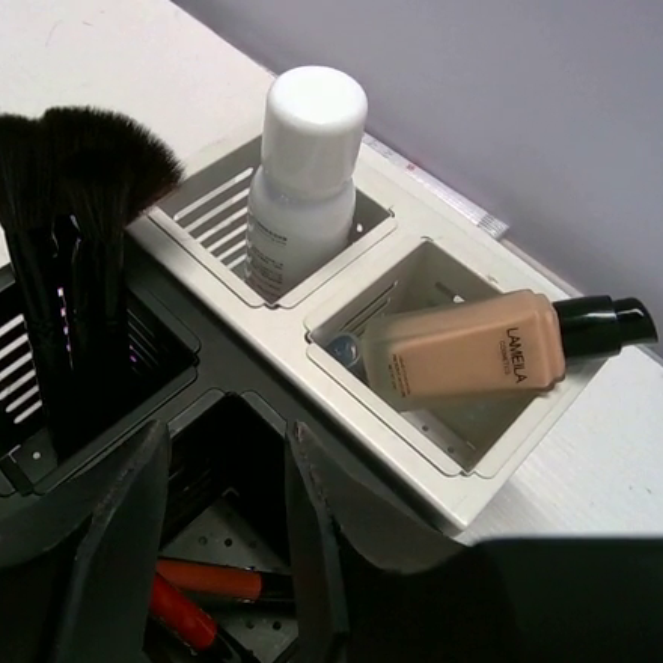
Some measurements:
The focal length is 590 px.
Operator: Tell me how wide the square tan bottle at pixel (510,342) is.
Robot: 3.6 centimetres.
Operator: What is the true length of the square tan bottle at pixel (510,342), not its size in pixels?
Robot: 9.9 centimetres.
Operator: Guess how far the white-capped bottle at pixel (302,199) is from the lens.
Robot: 22.3 centimetres.
